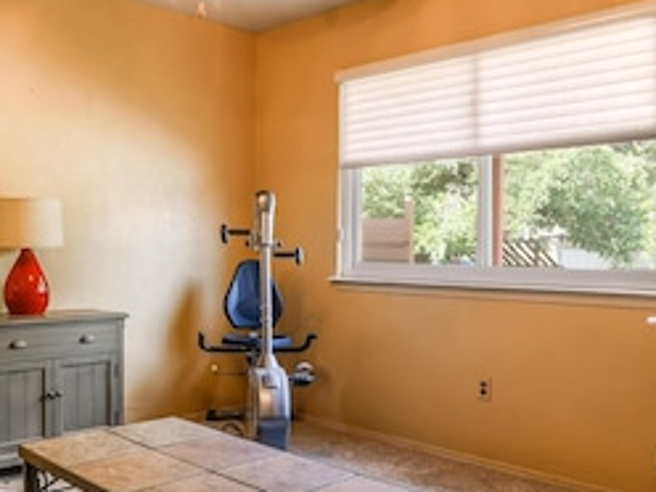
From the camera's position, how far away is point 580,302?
10.9ft

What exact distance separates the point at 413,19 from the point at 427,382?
1.94 meters

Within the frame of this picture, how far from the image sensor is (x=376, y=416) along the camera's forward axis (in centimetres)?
412

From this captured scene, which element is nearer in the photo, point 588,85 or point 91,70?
point 588,85

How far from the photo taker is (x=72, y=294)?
393 cm

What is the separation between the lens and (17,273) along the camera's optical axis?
3517 millimetres

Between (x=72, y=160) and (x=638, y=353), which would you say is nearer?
(x=638, y=353)

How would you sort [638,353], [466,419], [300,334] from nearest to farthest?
[638,353], [466,419], [300,334]

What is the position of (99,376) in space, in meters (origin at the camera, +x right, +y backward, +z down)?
(-1.17, -3.61, 0.67)

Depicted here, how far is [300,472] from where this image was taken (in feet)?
7.19

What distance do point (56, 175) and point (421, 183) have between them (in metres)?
1.99

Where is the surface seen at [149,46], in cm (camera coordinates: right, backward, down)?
(-107, -428, -117)

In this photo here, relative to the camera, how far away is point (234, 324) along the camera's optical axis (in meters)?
4.24

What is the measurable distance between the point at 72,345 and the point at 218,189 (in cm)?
151

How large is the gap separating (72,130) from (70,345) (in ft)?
3.97

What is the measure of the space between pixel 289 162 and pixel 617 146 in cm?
202

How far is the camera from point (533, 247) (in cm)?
360

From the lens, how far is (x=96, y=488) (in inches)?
79.4

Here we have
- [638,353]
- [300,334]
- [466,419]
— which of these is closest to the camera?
[638,353]

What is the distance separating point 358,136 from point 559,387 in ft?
5.85

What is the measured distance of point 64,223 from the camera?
3.91 meters

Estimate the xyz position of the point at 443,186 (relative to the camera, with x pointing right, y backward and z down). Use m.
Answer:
(0.60, -3.95, -0.31)
